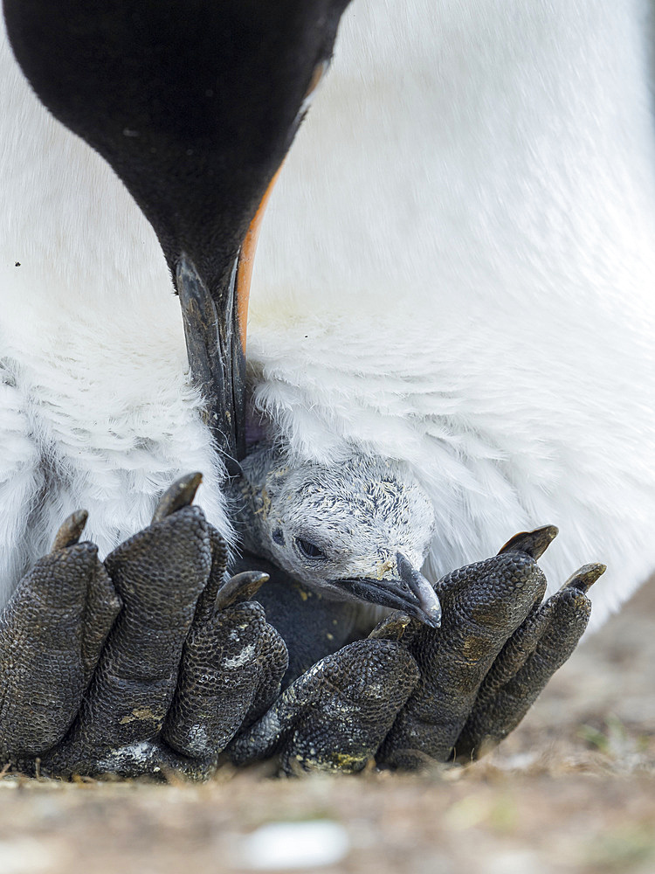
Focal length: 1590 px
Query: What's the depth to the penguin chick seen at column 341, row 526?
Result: 52.4 centimetres
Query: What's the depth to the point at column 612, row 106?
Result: 58.1 centimetres
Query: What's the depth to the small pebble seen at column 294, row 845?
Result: 38.8 centimetres
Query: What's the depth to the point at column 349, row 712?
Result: 51.7 centimetres
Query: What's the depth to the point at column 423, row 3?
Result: 52.9 centimetres
